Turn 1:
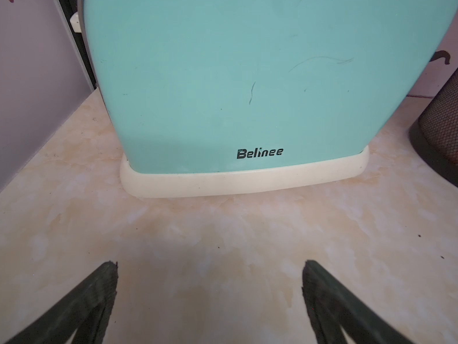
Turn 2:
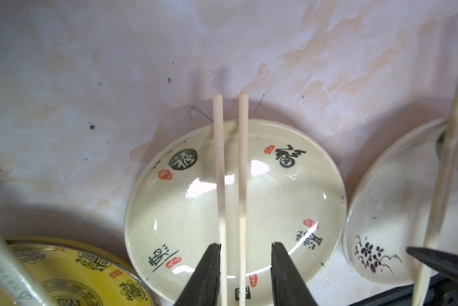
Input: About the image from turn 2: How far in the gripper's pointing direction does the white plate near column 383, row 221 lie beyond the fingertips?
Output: 2.3in.
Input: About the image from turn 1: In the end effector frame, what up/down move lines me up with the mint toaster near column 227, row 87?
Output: 2.8in up.
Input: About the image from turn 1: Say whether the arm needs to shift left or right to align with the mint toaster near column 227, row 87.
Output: Right.
